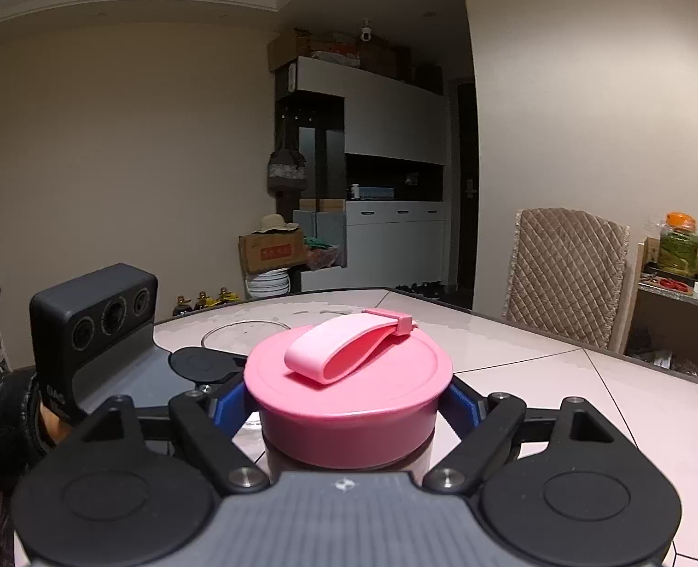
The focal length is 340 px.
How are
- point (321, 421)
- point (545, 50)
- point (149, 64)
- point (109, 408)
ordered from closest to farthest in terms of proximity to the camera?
point (109, 408) < point (321, 421) < point (545, 50) < point (149, 64)

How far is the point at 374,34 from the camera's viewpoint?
85.02 inches

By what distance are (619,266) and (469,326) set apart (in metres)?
0.716

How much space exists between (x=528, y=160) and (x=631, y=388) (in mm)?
1100

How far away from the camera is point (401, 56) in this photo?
239.1 centimetres

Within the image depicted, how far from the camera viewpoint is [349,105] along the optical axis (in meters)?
2.256

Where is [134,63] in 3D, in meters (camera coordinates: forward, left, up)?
(1.602, 1.430, 1.499)

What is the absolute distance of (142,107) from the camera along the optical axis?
173.4cm

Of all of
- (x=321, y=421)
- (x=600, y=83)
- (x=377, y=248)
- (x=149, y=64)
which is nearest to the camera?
(x=321, y=421)

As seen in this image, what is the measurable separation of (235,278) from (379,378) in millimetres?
2413

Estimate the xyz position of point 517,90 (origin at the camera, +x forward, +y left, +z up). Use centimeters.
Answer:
(110.5, -67.9, 78.8)

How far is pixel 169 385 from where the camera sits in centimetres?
17.5

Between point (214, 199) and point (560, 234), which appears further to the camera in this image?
point (214, 199)

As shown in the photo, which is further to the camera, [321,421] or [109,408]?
[321,421]

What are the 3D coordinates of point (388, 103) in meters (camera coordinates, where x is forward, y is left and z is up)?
(2.436, -0.313, 1.425)

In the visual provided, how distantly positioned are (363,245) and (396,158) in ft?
2.536

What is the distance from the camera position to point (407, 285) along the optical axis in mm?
2883

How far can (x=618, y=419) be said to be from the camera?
266mm

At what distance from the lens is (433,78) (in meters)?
2.689

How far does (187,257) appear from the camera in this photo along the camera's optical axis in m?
2.152

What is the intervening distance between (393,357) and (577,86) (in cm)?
135.8

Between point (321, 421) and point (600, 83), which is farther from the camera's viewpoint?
point (600, 83)

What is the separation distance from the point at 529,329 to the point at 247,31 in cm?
266.9
